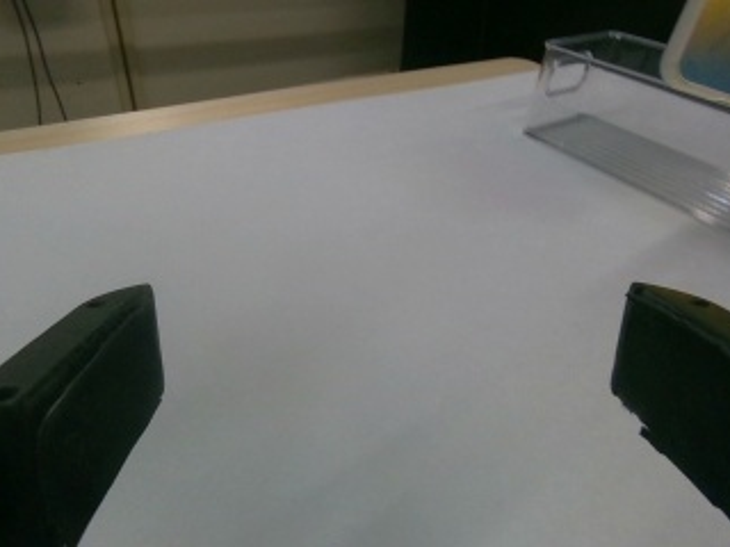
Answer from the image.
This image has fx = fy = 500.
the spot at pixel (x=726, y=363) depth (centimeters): 7.3
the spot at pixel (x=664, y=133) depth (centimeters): 35.9
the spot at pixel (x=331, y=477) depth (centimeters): 17.8
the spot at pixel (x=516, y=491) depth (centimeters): 18.1
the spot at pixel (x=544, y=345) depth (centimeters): 23.9
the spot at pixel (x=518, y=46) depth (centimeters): 126.6
